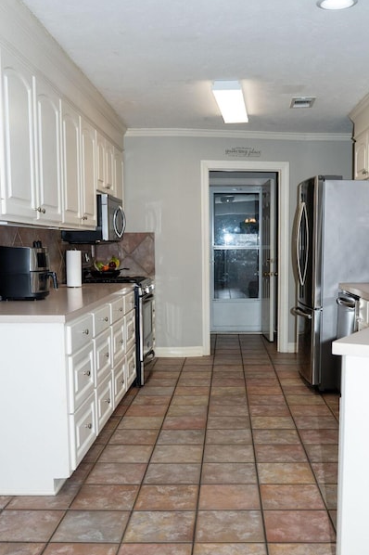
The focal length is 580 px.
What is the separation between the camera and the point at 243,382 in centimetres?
480

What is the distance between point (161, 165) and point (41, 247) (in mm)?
2535

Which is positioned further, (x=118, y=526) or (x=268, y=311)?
(x=268, y=311)

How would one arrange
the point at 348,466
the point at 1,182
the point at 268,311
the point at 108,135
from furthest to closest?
the point at 268,311 → the point at 108,135 → the point at 1,182 → the point at 348,466

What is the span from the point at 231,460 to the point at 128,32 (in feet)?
7.76

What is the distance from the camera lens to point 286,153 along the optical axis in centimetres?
595

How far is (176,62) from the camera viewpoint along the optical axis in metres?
3.72

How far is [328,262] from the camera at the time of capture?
4.33m

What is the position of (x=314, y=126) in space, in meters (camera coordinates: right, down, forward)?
(1.27, -1.46, 5.61)

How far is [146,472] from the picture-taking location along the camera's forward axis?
2931mm

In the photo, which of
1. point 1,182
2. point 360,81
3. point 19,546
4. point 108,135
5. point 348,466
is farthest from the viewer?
point 108,135

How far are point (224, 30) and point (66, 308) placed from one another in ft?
5.59

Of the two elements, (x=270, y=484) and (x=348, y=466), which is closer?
(x=348, y=466)

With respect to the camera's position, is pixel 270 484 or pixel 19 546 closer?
pixel 19 546

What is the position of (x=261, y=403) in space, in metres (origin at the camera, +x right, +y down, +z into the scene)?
(0.57, 0.93, 4.18)

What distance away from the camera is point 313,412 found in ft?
12.8

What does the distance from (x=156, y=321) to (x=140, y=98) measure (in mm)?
2236

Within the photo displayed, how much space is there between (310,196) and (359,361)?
9.94ft

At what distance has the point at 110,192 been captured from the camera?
205 inches

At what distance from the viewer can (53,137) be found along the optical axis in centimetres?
349

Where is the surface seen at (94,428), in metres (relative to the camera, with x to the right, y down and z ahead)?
(-0.49, 0.83, 3.16)

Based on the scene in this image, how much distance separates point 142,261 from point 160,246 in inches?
9.4

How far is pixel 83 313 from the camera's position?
117 inches
